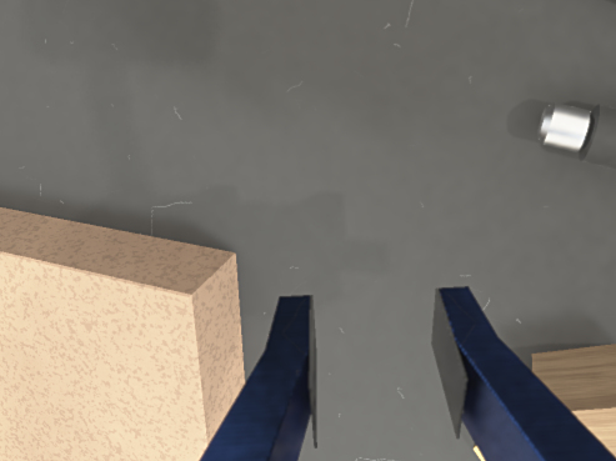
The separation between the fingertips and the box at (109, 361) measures 6.2 inches.
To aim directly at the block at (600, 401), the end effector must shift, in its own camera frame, down.
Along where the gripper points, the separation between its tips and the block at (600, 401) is 0.5 inches.
